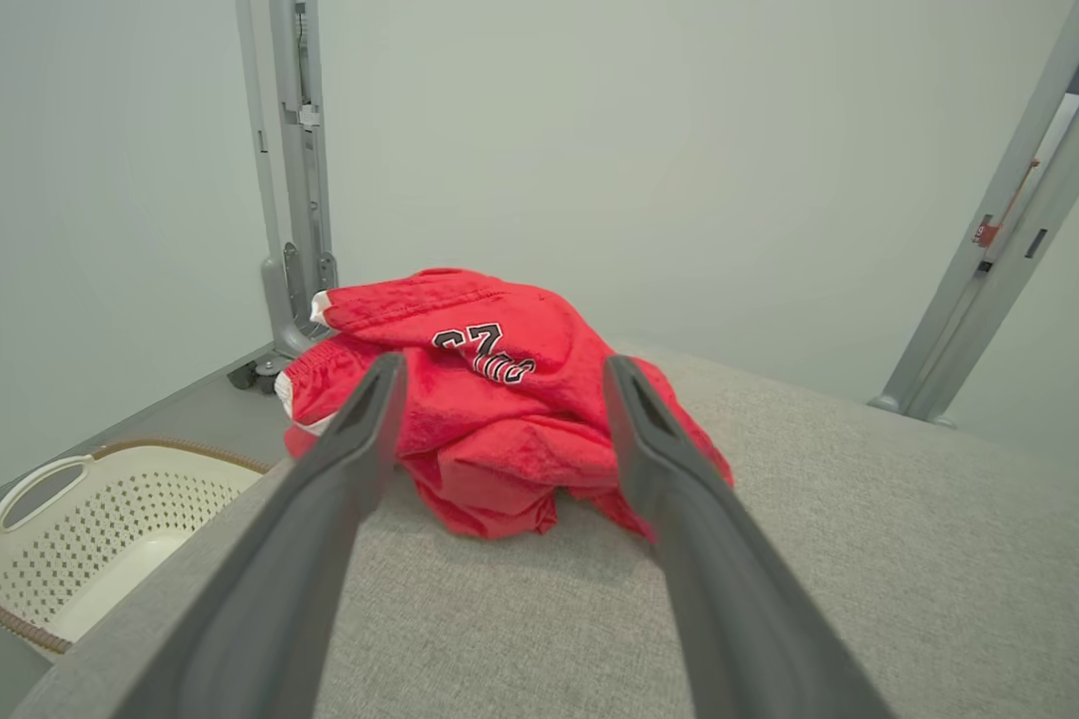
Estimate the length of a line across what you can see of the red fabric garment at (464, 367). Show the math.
Physical size ≈ 14.3 cm
Opposite edges: (463, 271), (468, 535)
Apparent size = √((468 − 463)² + (535 − 271)²) = 264 px
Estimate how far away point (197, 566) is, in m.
0.237
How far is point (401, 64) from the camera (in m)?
0.759
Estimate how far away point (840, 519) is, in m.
0.277
